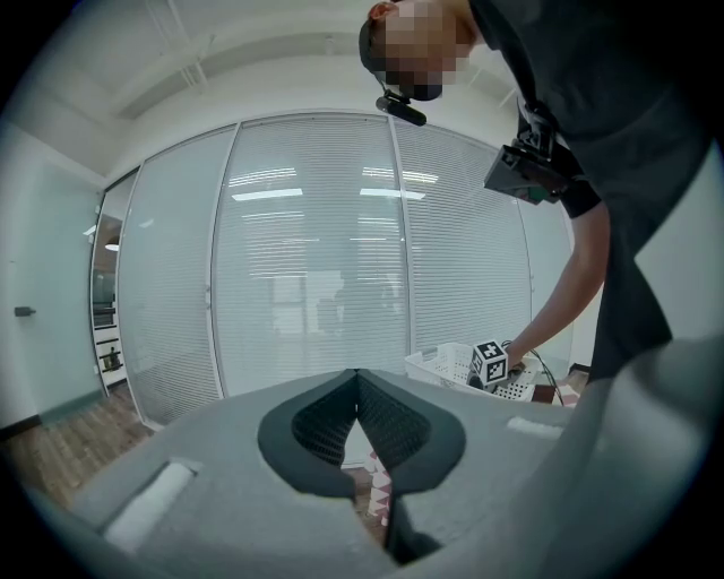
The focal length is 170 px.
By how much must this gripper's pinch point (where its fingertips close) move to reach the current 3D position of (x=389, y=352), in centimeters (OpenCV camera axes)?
(15.2, 30.2, 78.7)

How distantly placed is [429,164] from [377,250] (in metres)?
0.75

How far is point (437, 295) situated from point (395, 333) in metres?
0.33

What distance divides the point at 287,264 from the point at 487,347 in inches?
35.17

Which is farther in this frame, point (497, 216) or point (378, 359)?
point (497, 216)

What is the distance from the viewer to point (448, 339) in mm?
935

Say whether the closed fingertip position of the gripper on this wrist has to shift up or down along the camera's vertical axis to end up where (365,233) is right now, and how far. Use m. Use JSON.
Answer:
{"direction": "up", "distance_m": 0.350}

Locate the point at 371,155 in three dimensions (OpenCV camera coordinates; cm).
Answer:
(7.1, -84.9, 93.5)

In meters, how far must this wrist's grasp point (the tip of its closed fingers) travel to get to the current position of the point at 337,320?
0.78

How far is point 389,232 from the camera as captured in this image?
92.4 centimetres

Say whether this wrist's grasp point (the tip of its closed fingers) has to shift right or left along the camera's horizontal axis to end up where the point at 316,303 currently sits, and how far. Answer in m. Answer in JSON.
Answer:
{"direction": "left", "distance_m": 0.236}

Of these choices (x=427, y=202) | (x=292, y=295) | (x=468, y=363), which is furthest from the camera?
(x=427, y=202)

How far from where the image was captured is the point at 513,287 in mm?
1020

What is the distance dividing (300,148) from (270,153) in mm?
193

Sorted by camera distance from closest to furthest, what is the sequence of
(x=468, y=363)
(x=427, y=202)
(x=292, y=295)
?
1. (x=468, y=363)
2. (x=292, y=295)
3. (x=427, y=202)

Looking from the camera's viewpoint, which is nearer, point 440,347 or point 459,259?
point 440,347

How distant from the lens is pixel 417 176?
96.3cm

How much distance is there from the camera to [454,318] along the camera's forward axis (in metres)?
0.94

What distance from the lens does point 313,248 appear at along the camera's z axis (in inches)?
34.25

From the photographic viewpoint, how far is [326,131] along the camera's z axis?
35.71 inches

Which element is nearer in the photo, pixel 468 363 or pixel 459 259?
pixel 468 363

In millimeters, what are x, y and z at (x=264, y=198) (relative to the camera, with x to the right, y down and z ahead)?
(-551, -513, 840)

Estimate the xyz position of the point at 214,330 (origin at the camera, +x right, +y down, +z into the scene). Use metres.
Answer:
(-0.809, 0.239, 0.764)

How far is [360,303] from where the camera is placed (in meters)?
0.89

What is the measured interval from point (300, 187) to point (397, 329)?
97.8cm

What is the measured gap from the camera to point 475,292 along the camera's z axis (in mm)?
972

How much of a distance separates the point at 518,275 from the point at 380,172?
4.116 feet
